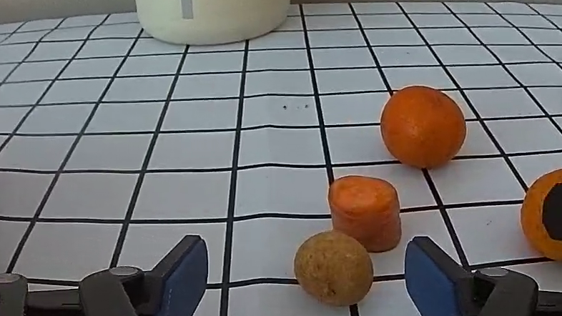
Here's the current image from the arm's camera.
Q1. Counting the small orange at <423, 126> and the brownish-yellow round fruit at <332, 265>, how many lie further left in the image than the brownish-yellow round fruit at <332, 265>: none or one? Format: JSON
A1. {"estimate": "none"}

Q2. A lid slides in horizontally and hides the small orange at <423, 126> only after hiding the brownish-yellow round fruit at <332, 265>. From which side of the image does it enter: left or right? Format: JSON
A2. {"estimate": "left"}

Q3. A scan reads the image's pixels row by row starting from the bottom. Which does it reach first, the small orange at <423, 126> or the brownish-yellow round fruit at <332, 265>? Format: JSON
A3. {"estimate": "the brownish-yellow round fruit"}

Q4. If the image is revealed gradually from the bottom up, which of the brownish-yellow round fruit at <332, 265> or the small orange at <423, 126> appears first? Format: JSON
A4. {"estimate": "the brownish-yellow round fruit"}

